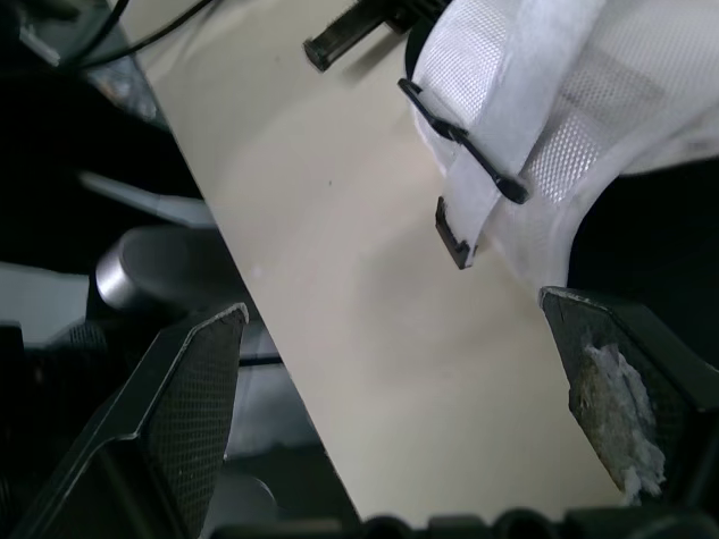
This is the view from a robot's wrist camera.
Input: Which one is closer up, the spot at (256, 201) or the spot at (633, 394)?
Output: That would be the spot at (633, 394).
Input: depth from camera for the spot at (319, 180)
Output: Approximately 0.219 m.
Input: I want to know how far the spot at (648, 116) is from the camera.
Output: That's 0.107 m.
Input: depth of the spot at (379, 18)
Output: 0.205 m.
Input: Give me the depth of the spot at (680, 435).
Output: The depth is 0.060 m.
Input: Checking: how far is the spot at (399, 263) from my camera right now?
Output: Somewhere near 0.189 m.
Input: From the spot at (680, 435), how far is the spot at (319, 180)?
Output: Best guess: 0.184 m.
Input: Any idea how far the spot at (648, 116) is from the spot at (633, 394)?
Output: I'd say 0.073 m.
